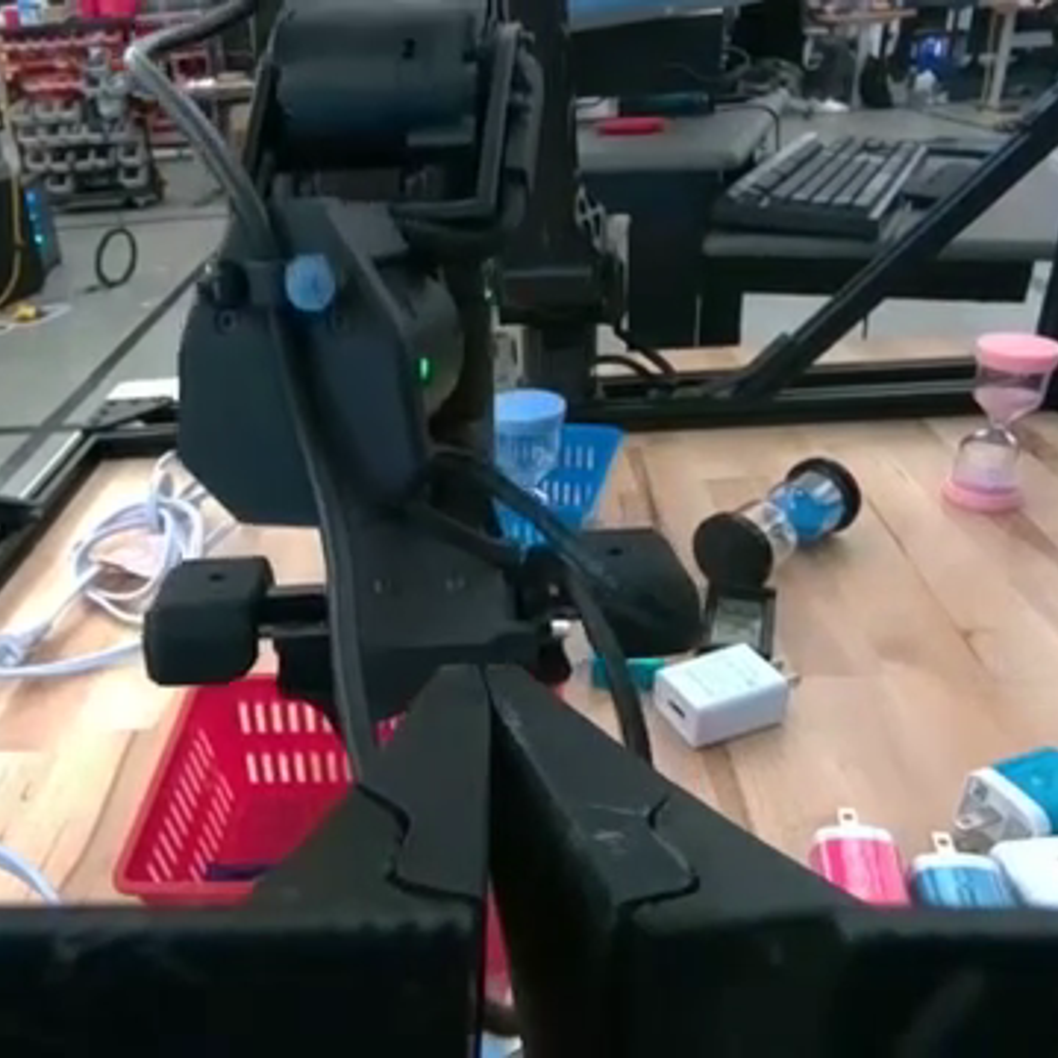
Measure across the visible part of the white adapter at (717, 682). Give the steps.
Physical size ≈ 3.9 cm
Endpoints: (708, 652), (734, 737)
Size in the image = √((734 - 708)² + (737 - 652)²) = 89 px
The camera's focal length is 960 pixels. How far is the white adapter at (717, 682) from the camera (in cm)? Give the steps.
Depth = focal length · physical size / size in the image = 960 · 3.9 / 89 = 42.1 cm
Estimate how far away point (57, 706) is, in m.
0.482
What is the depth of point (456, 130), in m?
0.249
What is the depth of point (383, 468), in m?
0.226
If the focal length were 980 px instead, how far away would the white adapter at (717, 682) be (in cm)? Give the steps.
Depth = focal length · physical size / size in the image = 980 · 3.9 / 89 = 42.9 cm
